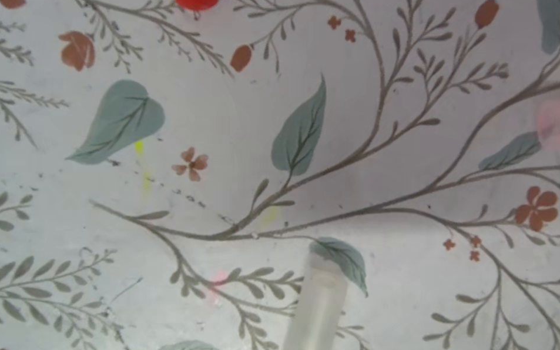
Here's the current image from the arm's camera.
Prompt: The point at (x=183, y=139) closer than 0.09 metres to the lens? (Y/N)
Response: N

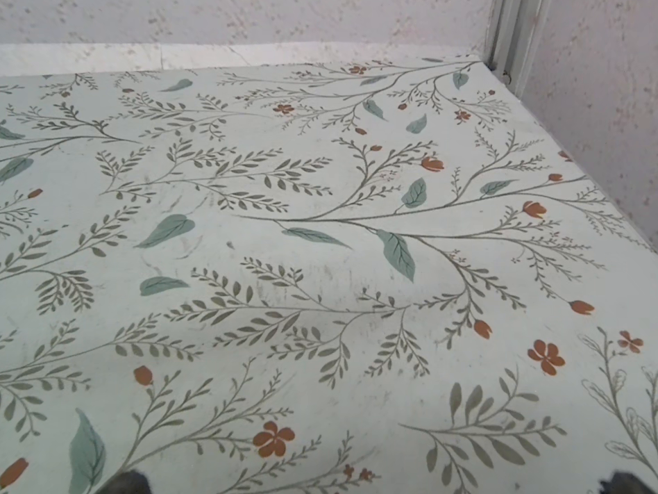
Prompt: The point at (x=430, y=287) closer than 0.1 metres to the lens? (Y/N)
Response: N

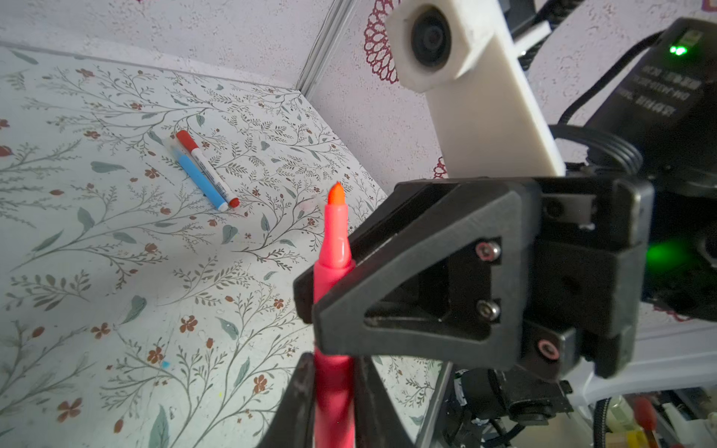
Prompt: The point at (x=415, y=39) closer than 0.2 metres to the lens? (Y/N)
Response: Y

